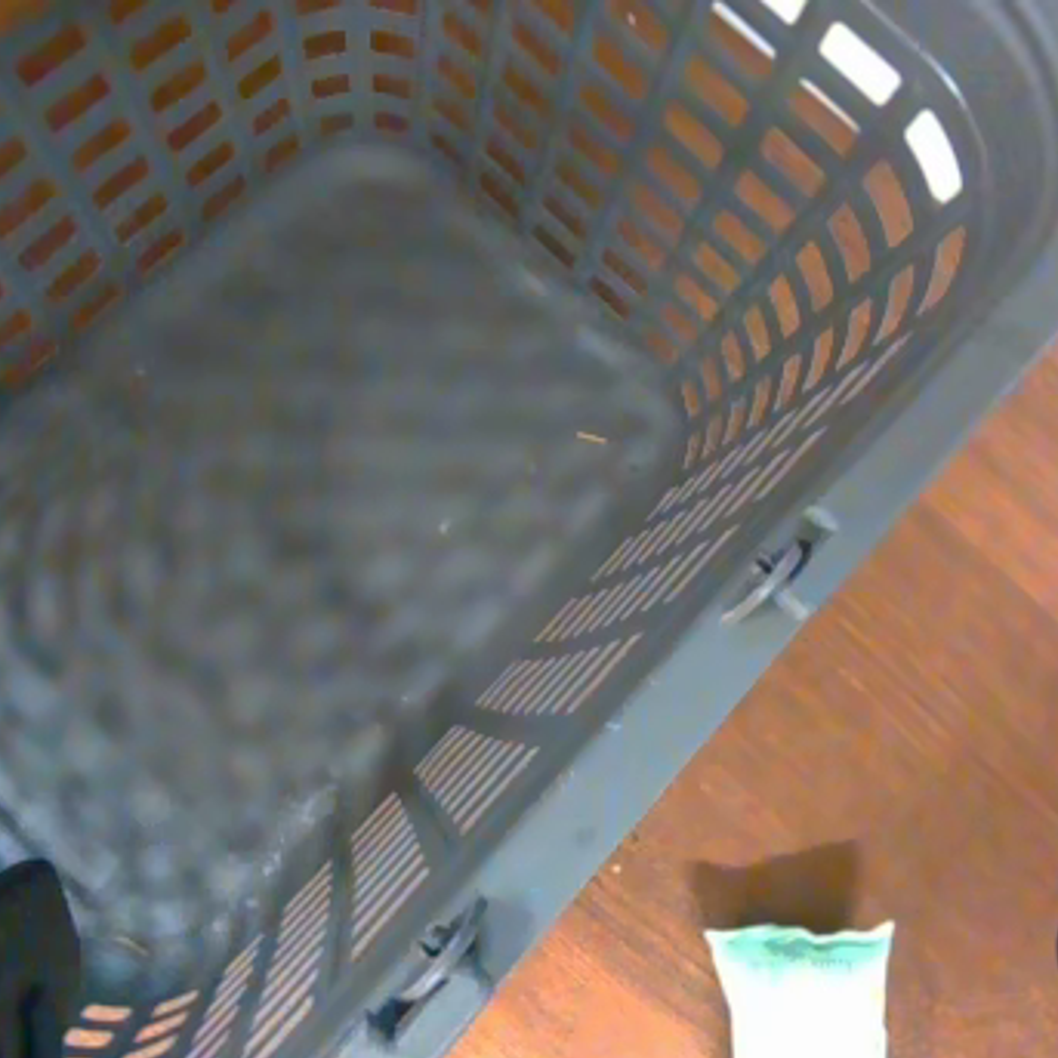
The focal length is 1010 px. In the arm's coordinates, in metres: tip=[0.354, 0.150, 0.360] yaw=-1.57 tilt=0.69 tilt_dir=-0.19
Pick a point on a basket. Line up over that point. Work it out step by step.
Basket: at (57, 581)
Where the gripper would land: (491, 849)
Gap right in the image ~ -0.169 m
Gap up in the image ~ 0.094 m
Image right, in the arm's axes = (cos(yaw), sin(yaw)) = (cos(-1.57), sin(-1.57)) = (0.001, -1.000)
Image up, in the arm's axes = (-sin(yaw), cos(yaw)) = (1.000, 0.001)
Move = gap right * image right + gap up * image up = -0.169 * (0.001, -1.000) + 0.094 * (1.000, 0.001) = (0.094, 0.169) m
Goal = tip + move = (0.354, 0.150) + (0.094, 0.169) = (0.448, 0.319) m
Distance to move = sqrt(0.094**2 + 0.169**2) = 0.193 m
Lined up to begin with (within 0.02 m)? 0.193 >= 0.02, so no
